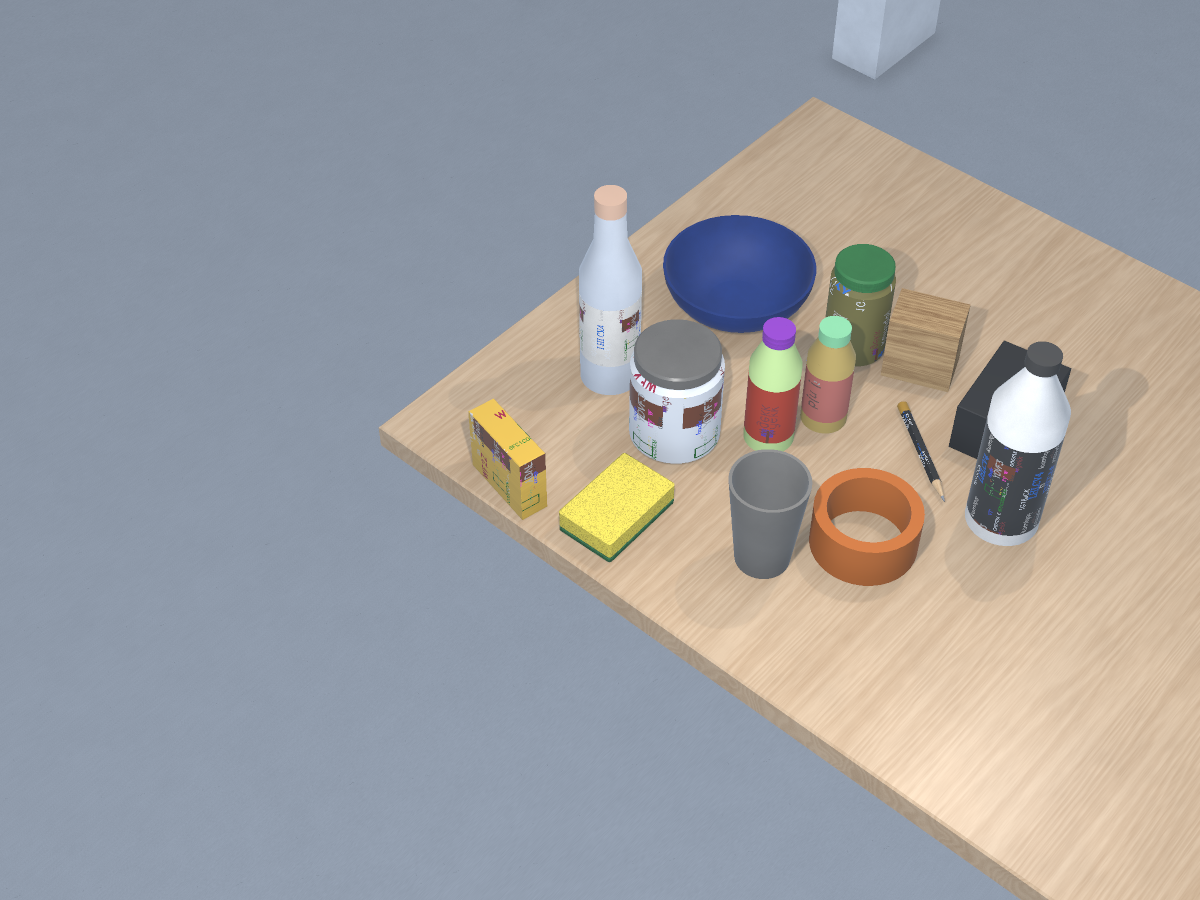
Query: How far off is the sponge located at [616, 507] from whoever took this picture?
(A) 5 ft (B) 1 ft (C) 11 ft (D) 2 ft
Result: A
Query: Would you say the bottle located at [1019, 450] sits under 2 ft away from the camera?
(A) No (B) Yes
Result: A
Query: What's the camera depth reading for the jar located at [676, 391]?
(A) 8 ft (B) 5 ft
Result: B
Query: Estimate, in the real 3D scene, the distance from the bottle located at [1019, 450] to the jar located at [676, 391]. Roughly is fine.
Result: 1 ft
Query: At what distance from the camera does pixel [522, 307] appear?
(A) 6 ft (B) 10 ft
Result: B
Query: Is pixel [509, 889] further back in the scene than pixel [1053, 562]?
(A) Yes (B) No
Result: A
Query: Estimate depth: pixel [749, 434].
(A) 3 ft (B) 6 ft
Result: B
